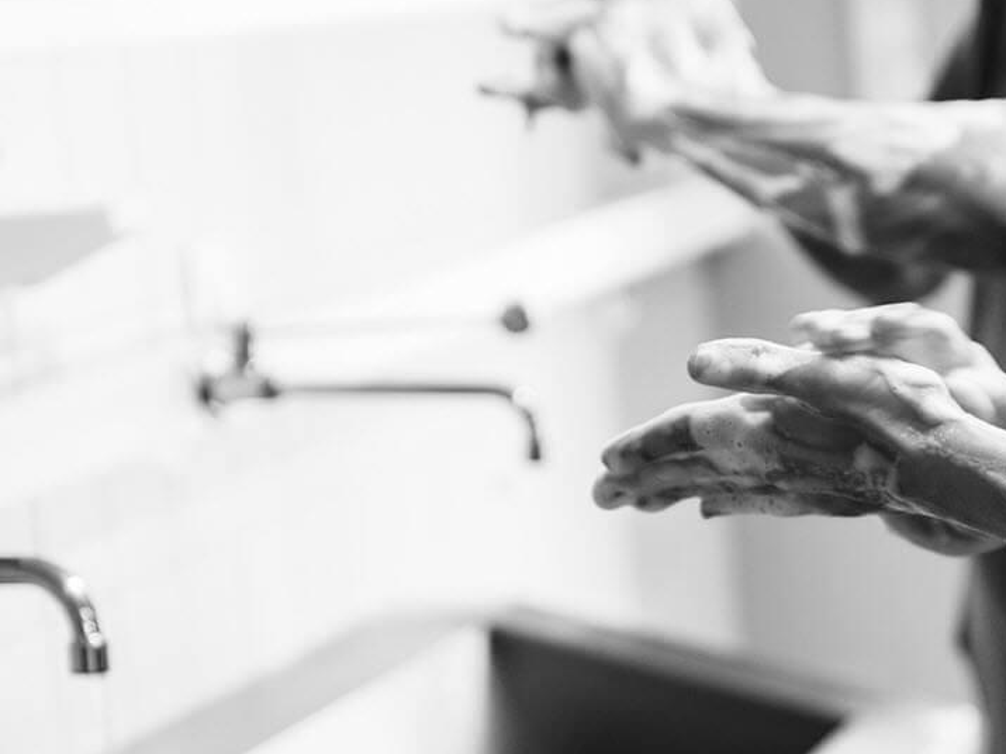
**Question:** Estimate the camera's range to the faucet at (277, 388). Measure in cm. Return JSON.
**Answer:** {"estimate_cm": 174}

